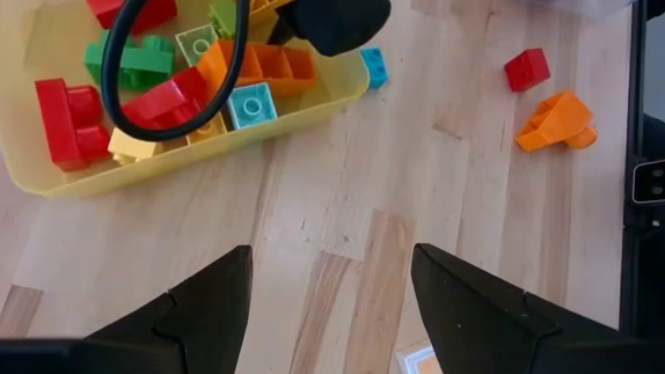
From the camera's view, if the gripper moved a little rightward, would the space between it and the small blue block located at (250, 104) get larger or smaller?
larger
Is it wrong to say that the little red block located at (526, 70) sits left of the small blue block located at (250, 104) from the camera's point of view?
yes
